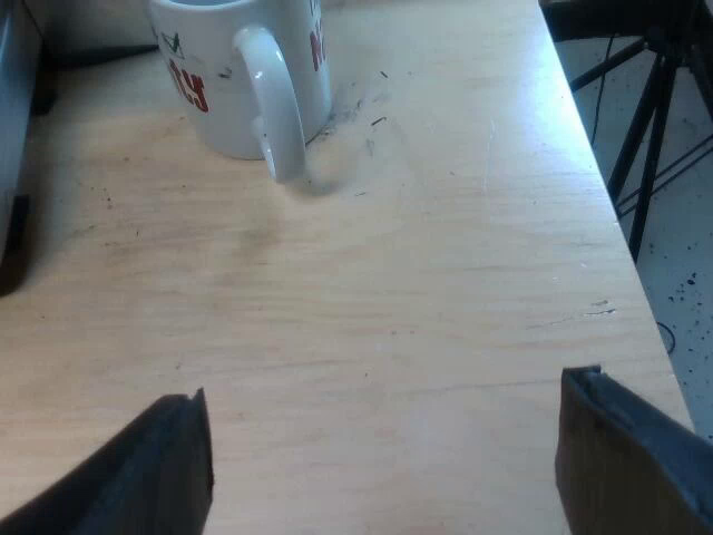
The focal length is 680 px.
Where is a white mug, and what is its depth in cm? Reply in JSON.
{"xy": [246, 60], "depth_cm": 29.1}
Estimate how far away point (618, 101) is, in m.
1.47
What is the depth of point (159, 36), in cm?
31.4
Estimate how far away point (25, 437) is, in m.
0.29
